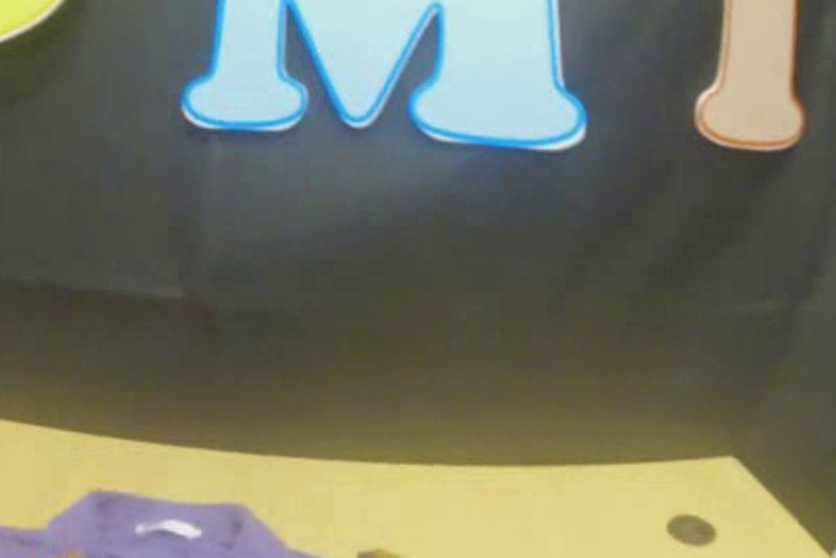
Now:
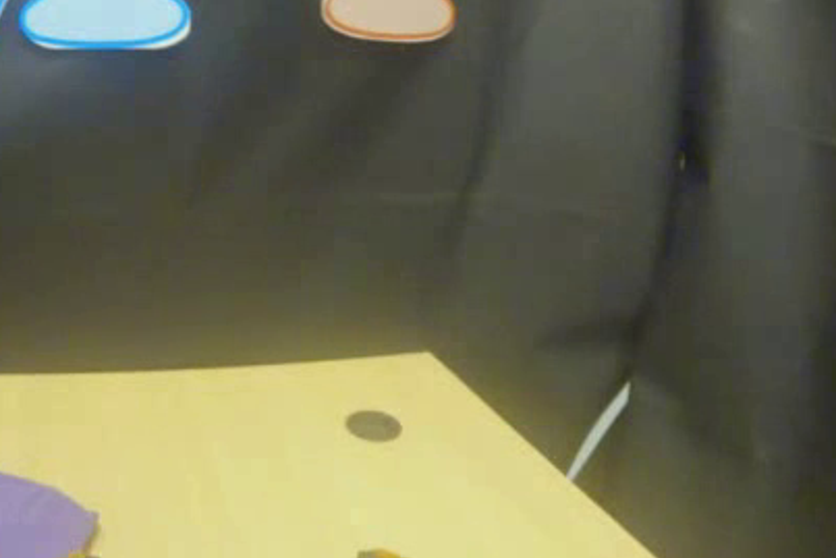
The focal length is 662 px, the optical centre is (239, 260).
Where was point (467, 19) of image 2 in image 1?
[813, 126]
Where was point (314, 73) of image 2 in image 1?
[680, 179]
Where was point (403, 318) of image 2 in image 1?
[724, 426]
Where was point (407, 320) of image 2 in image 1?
[727, 428]
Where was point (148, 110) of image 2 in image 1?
[527, 209]
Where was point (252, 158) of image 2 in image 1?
[622, 263]
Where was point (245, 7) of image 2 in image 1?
[626, 107]
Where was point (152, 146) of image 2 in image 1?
[533, 245]
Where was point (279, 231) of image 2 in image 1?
[636, 337]
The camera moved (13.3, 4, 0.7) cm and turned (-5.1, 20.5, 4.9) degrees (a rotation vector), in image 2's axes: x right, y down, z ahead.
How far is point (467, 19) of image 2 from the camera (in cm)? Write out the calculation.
In image 1: (813, 126)
Lens distortion: too large to triangulate
Depth: about 64.0 cm
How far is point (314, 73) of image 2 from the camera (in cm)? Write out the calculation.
In image 1: (680, 179)
Lens distortion: too large to triangulate
Depth: about 62.9 cm
